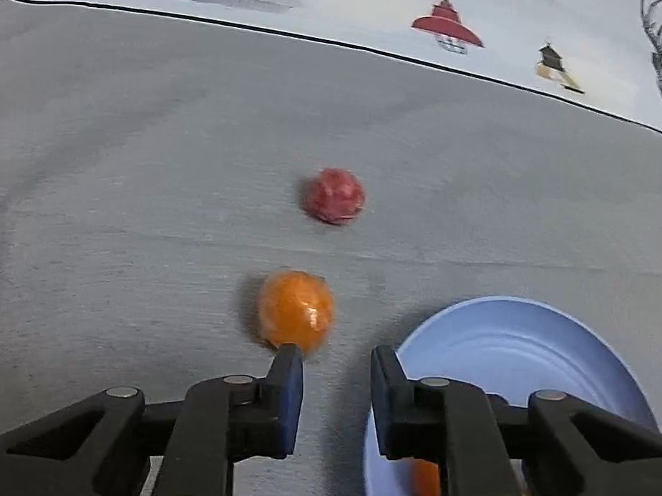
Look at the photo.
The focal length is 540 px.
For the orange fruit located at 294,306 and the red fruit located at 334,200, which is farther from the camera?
the red fruit
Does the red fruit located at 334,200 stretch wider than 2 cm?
yes
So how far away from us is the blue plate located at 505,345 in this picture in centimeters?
30.1 cm
